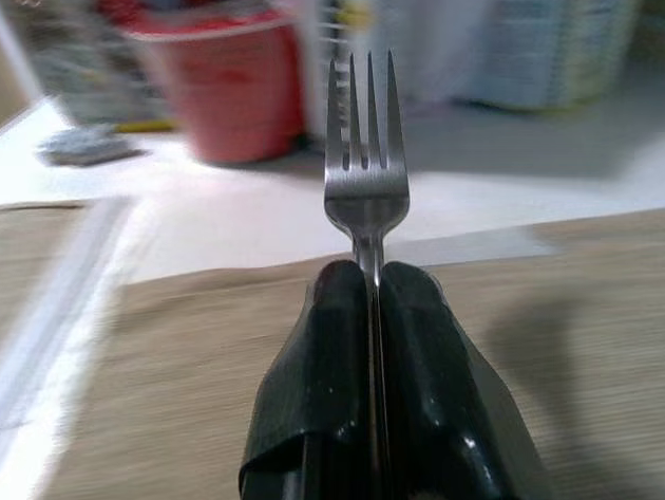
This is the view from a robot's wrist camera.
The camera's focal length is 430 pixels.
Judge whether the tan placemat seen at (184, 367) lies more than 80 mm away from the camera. yes
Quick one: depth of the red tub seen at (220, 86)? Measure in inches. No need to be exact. 9 in
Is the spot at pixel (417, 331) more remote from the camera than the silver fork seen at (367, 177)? no
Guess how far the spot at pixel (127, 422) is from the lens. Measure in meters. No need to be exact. 0.14 m
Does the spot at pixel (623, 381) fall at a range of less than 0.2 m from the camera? yes
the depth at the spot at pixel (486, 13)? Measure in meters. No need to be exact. 0.25 m
